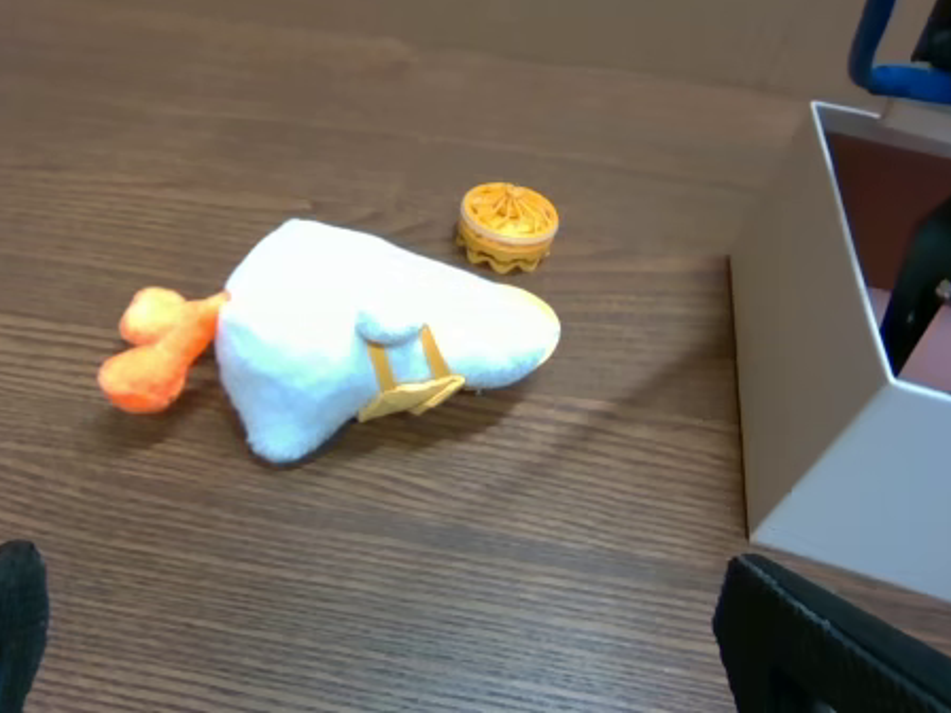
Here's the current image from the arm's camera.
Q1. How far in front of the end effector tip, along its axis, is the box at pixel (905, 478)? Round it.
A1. 10 centimetres

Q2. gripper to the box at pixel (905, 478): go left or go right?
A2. right

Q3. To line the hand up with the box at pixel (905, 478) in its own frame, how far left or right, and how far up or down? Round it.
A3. right: 16 centimetres, down: 6 centimetres

